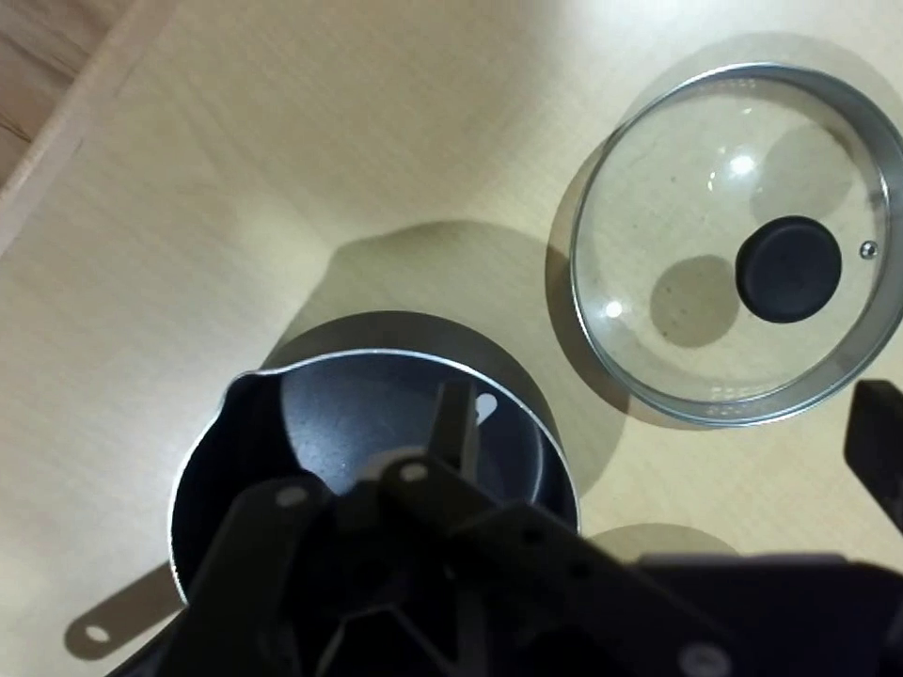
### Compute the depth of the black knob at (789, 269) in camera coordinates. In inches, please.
Depth: 14 in.

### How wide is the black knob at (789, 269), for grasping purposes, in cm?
Just about 5 cm.

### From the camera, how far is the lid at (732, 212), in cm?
42 cm.

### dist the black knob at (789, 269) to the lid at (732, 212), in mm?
The distance is about 80 mm.

